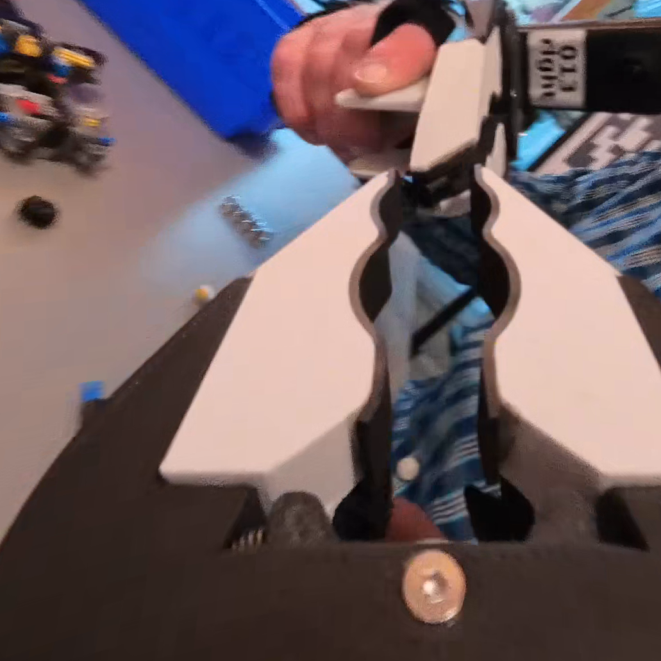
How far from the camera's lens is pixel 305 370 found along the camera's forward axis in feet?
0.266

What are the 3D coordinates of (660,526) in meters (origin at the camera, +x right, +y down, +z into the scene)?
(0.037, 0.021, 0.057)

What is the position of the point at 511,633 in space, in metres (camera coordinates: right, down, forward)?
(0.017, 0.026, 0.050)

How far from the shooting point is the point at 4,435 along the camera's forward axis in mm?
178

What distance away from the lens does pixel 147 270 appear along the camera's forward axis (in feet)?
0.872

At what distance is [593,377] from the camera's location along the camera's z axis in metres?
0.071

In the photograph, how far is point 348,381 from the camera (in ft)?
0.257

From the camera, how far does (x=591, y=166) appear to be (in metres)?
0.725

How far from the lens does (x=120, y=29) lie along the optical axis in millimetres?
405

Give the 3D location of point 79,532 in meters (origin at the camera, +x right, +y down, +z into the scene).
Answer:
(-0.026, 0.021, 0.070)

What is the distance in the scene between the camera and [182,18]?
38.7 centimetres

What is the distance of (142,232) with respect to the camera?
28.1 cm
